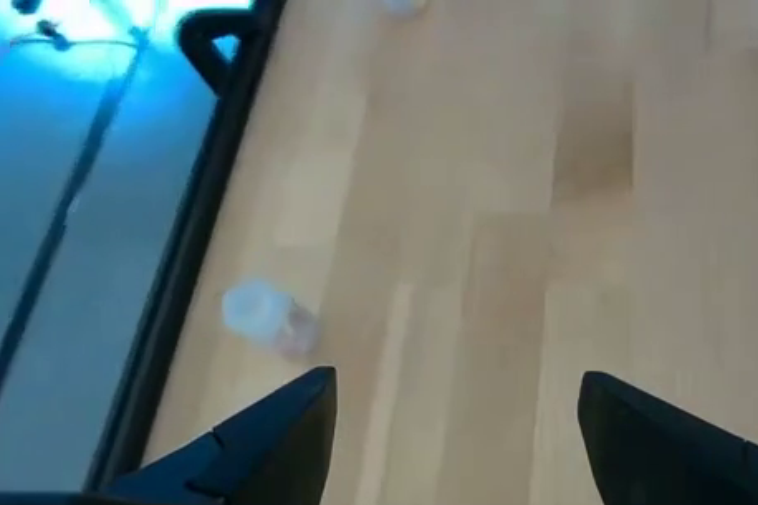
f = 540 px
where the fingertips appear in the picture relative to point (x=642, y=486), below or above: Above.
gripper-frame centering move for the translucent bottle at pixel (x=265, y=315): Left by 0.091 m; down by 0.051 m.
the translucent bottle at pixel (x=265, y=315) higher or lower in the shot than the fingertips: Higher.
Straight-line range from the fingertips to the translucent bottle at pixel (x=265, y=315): 0.206 m.
